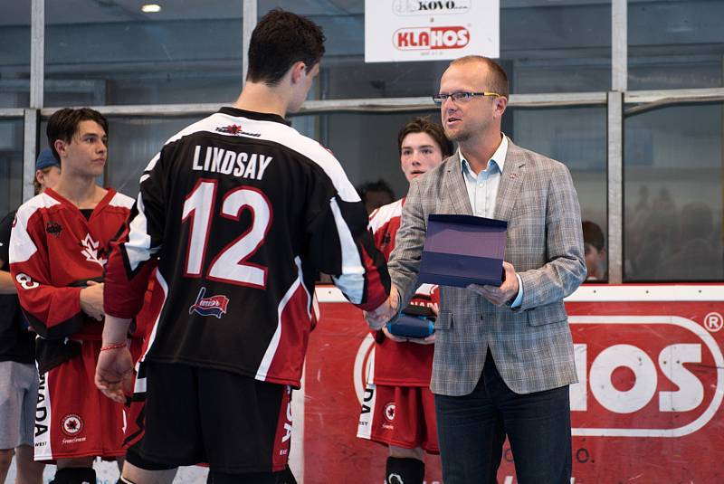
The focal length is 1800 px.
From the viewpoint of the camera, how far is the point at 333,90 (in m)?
10.6

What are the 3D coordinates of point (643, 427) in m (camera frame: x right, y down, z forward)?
(1.39, 0.92, 8.88)

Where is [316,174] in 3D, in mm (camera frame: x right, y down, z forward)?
(-117, -174, 4598)

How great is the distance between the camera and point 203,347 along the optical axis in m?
4.42

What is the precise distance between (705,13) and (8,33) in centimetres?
428

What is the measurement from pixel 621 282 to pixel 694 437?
1198 mm

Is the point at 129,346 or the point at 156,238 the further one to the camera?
the point at 129,346

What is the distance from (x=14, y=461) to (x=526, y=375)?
17.8 ft

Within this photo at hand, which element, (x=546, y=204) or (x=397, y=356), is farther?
(x=397, y=356)

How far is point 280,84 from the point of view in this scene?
4820 mm

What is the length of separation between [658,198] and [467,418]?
4679mm

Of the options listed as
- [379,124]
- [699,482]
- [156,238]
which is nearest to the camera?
[156,238]

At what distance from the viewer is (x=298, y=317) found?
461 cm

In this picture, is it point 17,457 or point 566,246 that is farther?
point 17,457

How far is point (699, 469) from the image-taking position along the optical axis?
8.81 metres

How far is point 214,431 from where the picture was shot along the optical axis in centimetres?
442

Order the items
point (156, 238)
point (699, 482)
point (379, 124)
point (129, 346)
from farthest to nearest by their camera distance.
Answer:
point (379, 124) > point (699, 482) > point (129, 346) > point (156, 238)

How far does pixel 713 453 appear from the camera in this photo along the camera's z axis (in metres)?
8.80

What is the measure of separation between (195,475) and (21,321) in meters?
1.61

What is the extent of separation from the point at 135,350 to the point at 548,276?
271 centimetres

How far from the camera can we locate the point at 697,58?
32.3 ft

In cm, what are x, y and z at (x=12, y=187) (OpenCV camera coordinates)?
(-213, -33, 1095)

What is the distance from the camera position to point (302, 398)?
9531 mm
